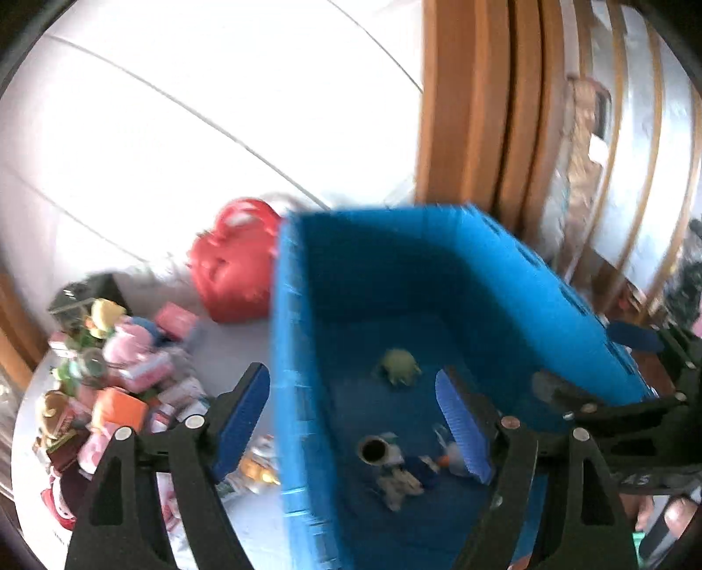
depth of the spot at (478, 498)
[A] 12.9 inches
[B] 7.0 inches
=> [A] 12.9 inches
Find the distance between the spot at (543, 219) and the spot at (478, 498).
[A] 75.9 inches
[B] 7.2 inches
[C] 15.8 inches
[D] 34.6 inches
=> [D] 34.6 inches
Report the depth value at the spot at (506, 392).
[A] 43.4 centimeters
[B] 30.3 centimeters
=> [A] 43.4 centimeters
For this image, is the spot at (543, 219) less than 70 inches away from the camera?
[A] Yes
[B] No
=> [A] Yes
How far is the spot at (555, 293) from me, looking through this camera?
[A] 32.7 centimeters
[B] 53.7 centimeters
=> [A] 32.7 centimeters
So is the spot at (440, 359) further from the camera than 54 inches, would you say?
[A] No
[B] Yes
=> [A] No
